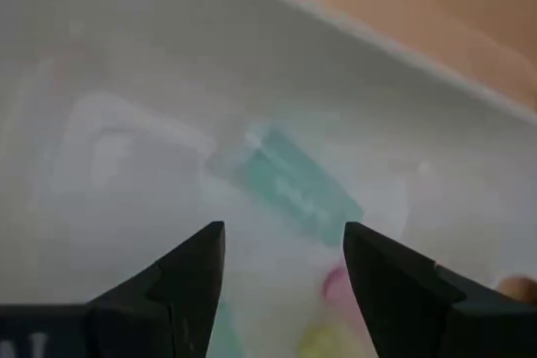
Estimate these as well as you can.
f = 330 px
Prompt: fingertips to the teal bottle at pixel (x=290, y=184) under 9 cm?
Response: yep

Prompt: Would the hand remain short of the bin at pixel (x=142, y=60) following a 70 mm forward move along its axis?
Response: nope

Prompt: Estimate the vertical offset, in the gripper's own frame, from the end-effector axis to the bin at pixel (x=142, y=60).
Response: up 5.4 cm

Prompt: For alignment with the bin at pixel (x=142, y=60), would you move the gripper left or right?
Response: left

